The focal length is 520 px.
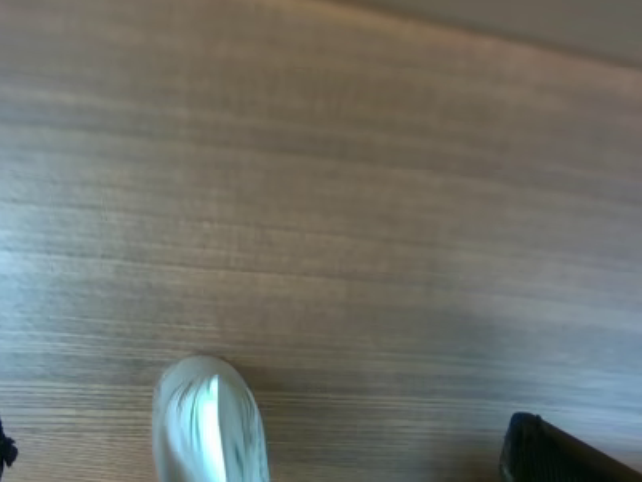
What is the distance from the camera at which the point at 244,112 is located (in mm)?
314

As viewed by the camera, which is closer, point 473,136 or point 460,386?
point 460,386

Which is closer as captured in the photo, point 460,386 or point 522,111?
point 460,386

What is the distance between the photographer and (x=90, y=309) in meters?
0.279

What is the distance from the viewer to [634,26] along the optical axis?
379mm

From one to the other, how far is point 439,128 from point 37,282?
0.261 m

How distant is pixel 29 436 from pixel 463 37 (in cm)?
35.8

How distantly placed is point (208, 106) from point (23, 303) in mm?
157

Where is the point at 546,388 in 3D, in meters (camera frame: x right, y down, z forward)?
(0.140, 0.093, 0.343)

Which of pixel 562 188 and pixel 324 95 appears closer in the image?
pixel 324 95

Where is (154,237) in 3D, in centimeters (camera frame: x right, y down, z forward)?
(-9.7, -0.2, 29.2)

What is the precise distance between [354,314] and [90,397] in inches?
6.29

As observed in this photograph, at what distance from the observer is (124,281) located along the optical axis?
28.5cm

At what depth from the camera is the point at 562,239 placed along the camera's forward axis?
358 mm

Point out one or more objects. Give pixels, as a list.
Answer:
- pale tube [210,461]

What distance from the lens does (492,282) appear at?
342mm

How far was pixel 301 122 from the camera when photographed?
1.059 feet

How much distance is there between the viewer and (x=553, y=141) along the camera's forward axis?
0.364 metres
